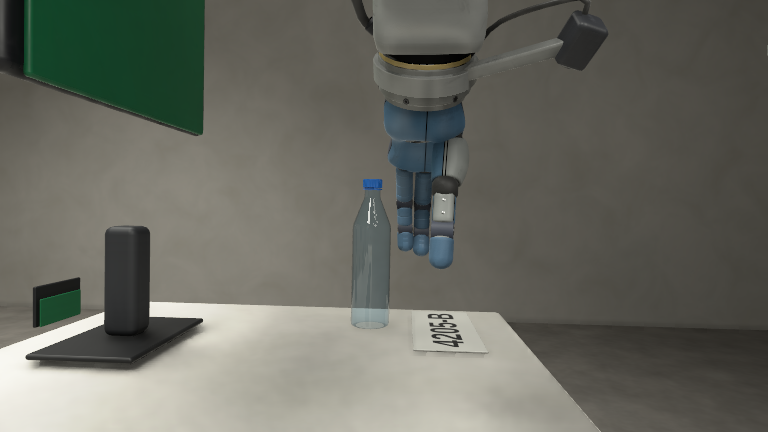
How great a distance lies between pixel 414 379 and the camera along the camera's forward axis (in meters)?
0.601

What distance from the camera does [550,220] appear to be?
400.5 centimetres

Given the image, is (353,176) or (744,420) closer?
(744,420)

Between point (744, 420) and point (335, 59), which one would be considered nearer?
point (744, 420)

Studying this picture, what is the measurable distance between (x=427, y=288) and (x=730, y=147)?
2.704 meters

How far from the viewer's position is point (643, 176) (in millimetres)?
3963

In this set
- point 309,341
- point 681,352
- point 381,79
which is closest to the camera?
point 381,79

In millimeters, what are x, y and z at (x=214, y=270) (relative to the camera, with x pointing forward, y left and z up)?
(4140, 1445, -465)

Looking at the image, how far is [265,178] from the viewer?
410.3cm

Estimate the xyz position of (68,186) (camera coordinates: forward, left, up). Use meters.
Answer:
(4.181, 2.716, 0.254)

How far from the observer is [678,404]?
7.867 feet

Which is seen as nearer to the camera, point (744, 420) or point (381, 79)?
point (381, 79)

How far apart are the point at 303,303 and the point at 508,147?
2.154 meters

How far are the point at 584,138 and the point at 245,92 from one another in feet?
9.323

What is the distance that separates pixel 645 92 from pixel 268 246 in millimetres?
3356

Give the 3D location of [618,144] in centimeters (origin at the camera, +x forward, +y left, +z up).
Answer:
(396.7, -191.6, 58.4)

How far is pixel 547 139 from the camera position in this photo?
13.094 ft

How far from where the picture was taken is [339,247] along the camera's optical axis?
4.088 meters

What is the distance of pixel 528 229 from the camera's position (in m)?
4.014

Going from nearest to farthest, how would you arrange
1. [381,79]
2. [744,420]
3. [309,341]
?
[381,79] → [309,341] → [744,420]

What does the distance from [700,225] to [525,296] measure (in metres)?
1.523

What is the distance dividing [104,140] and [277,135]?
4.914 ft

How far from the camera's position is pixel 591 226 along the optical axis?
3991 mm
